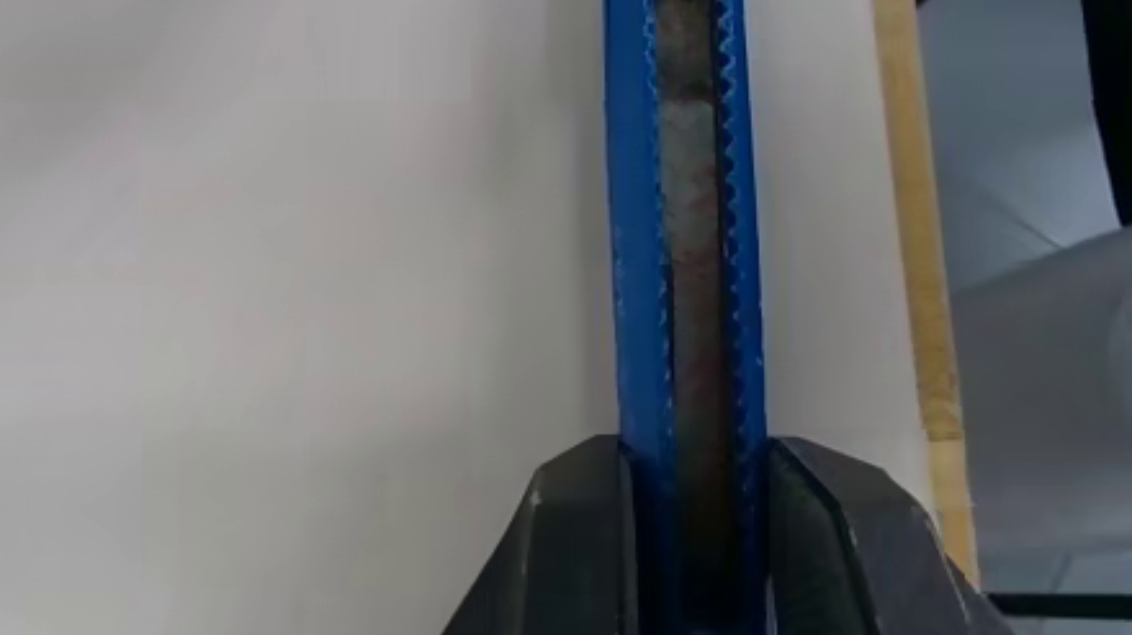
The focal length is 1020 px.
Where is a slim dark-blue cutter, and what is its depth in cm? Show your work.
Pixel: (672, 155)
Endpoints: (613, 268), (757, 261)
Span in pixels = √((757 - 613)² + (268 - 261)²) = 144 px
True span ≈ 1.4 cm
Distance = focal length · true span / span in pixels = 1020 · 1.4 / 144 = 9.9 cm
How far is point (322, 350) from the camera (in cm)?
10.0
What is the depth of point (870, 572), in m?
0.071
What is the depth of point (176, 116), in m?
0.101
